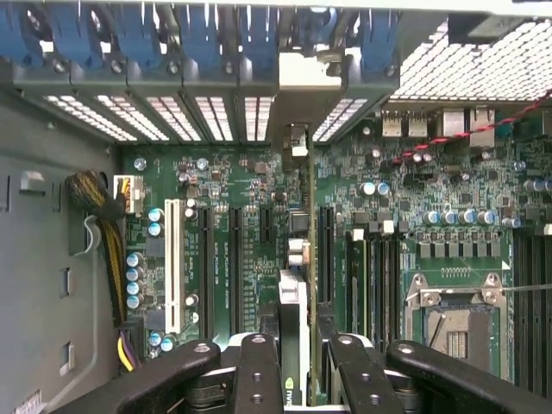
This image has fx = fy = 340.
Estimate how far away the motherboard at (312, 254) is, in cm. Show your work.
Real span ~ 27.4 cm
Endpoints: (127, 259), (514, 250)
Span in the image = sqrt((514 - 127)**2 + (259 - 250)**2) = 387 px
Depth = focal length * real span / span in the image = 340 * 27.4 / 387 = 24.1 cm
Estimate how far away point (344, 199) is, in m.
0.238
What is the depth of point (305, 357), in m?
0.132
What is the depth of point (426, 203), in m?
0.242
